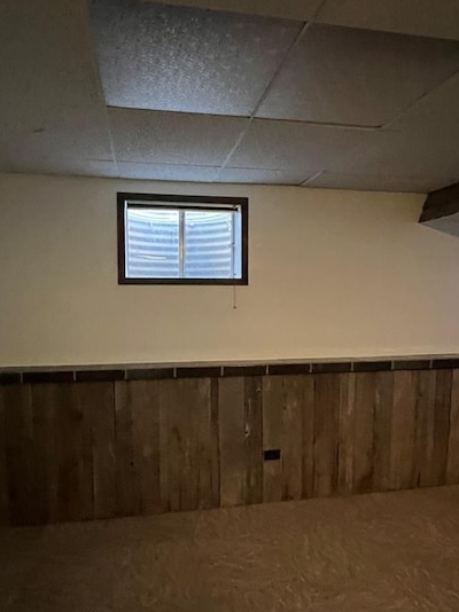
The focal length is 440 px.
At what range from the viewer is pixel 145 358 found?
3.07 m

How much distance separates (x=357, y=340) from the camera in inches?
136

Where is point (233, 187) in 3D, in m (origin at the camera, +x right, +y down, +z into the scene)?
(0.02, -0.85, 3.22)

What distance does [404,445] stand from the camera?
3.37 m

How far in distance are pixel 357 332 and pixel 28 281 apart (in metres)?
2.43

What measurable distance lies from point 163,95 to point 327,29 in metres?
0.71

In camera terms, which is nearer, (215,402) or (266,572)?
(266,572)

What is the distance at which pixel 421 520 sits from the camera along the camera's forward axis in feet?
9.43

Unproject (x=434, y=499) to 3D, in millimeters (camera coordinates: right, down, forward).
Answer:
(1488, 1421, 3211)

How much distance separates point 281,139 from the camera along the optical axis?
92.5 inches

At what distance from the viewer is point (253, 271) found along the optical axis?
326cm

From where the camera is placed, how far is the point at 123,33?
142 centimetres

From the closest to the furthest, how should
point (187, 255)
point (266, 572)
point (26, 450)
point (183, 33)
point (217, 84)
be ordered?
point (183, 33) → point (217, 84) → point (266, 572) → point (26, 450) → point (187, 255)

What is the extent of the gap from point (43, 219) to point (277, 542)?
2.54m

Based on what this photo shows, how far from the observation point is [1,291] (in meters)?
2.85

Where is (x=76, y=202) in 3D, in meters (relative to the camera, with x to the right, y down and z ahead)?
(-1.04, -0.69, 2.97)

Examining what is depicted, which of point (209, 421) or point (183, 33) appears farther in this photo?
point (209, 421)

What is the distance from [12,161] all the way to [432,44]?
2.25 m

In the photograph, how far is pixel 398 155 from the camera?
2.62 meters

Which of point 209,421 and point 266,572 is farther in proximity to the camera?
point 209,421

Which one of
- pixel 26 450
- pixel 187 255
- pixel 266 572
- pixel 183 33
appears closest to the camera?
pixel 183 33

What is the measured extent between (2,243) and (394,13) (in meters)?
2.52

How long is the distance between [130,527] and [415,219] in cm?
308
